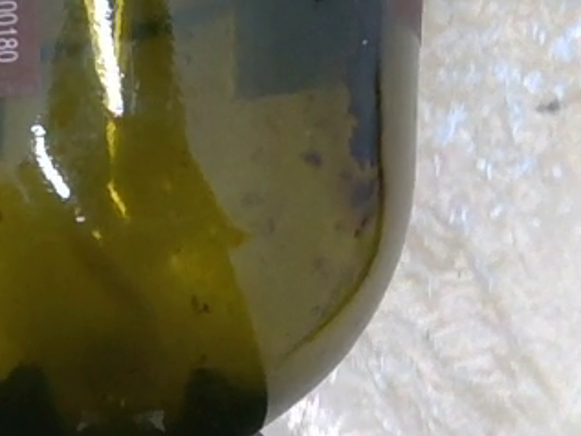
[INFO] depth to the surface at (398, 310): 19 cm.
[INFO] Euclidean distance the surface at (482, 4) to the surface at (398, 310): 7 cm.
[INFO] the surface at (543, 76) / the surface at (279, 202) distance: 12 cm.
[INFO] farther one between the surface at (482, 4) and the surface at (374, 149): The surface at (482, 4).
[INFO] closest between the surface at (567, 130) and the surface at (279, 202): The surface at (279, 202).
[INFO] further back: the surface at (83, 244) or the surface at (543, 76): The surface at (543, 76).
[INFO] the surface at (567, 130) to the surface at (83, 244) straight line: 14 cm.
